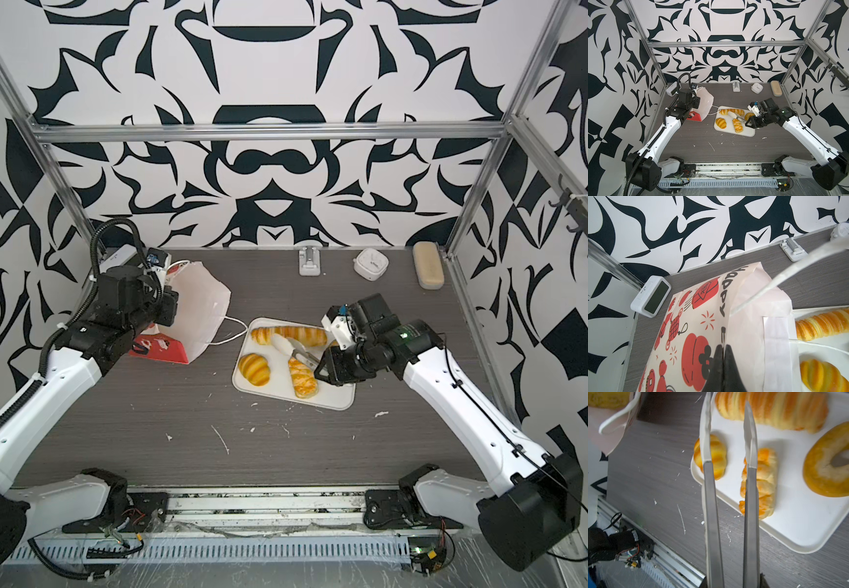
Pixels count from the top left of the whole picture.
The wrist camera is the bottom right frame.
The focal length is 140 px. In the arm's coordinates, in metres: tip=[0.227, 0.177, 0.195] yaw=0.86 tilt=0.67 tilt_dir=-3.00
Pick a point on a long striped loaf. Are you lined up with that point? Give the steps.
Long striped loaf: pixel (772, 410)
Spot straight below the gripper: (732, 582)
Error right in the image ≈ -0.012 m, after correcting for the viewing angle (in raw pixels, the point is right of the landing spot)
Error up in the image ≈ 0.181 m
Image right, in the arm's axes = (cos(yaw), sin(yaw)) = (cos(0.86), sin(0.86)) = (0.652, 0.758)
Image up, in the arm's axes = (-sin(yaw), cos(yaw)) = (-0.758, 0.652)
Move = error right × image right + error up × image up = -0.012 × (0.652, 0.758) + 0.181 × (-0.758, 0.652) = (-0.145, 0.109) m
Target = tip + move = (0.227, 0.177) + (-0.145, 0.109) = (0.082, 0.286) m
Length of the move = √((-0.145)² + 0.109²) = 0.181 m
Lined up (within 0.02 m)? 0.181 ≥ 0.02, so no
